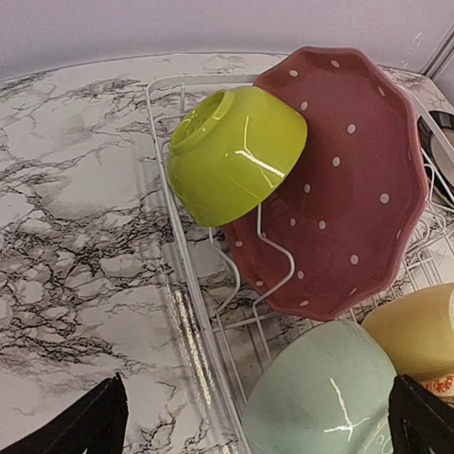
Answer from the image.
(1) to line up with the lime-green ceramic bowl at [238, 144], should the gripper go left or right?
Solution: left
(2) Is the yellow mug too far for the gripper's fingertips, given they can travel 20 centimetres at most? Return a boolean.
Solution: False
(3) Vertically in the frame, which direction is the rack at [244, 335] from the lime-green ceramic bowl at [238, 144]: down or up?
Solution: down
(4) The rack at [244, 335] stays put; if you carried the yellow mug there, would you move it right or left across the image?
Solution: left
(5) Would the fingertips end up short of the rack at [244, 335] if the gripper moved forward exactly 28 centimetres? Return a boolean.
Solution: False
